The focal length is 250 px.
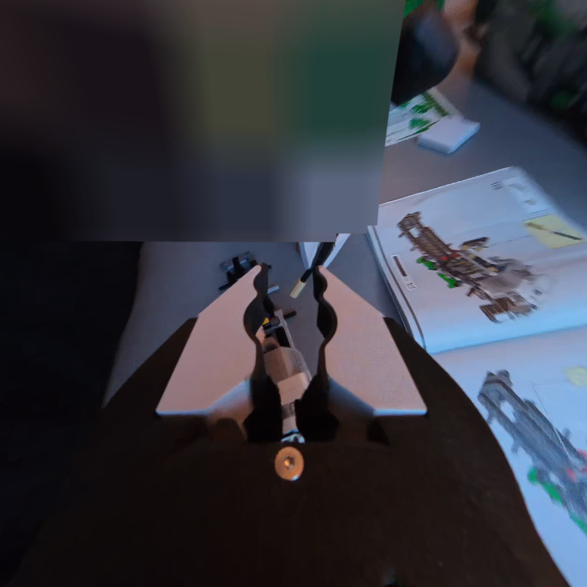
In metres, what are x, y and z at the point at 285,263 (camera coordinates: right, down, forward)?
(-0.010, -0.038, 0.305)

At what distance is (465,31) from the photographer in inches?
17.23

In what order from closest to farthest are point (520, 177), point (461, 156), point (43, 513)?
point (43, 513)
point (520, 177)
point (461, 156)

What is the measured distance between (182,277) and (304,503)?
1.102 feet

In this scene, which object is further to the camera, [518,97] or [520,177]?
[518,97]

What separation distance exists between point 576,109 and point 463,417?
407 millimetres

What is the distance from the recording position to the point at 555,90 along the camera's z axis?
279mm

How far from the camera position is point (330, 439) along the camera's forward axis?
0.671ft

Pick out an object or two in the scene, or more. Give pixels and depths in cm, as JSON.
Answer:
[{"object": "grey-white lego sub-build", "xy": [282, 359], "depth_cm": 19.4}]

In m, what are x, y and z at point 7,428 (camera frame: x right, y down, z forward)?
(-0.226, 0.107, 0.195)

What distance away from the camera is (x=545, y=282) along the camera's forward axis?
0.201 metres

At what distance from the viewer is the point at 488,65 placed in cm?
34.4

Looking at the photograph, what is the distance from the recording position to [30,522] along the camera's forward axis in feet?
0.667

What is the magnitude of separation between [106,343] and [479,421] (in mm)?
352

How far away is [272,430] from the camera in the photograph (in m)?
0.219

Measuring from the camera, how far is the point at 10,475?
0.641ft

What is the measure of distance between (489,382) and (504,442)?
1.57 inches

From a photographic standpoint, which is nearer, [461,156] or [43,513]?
[43,513]
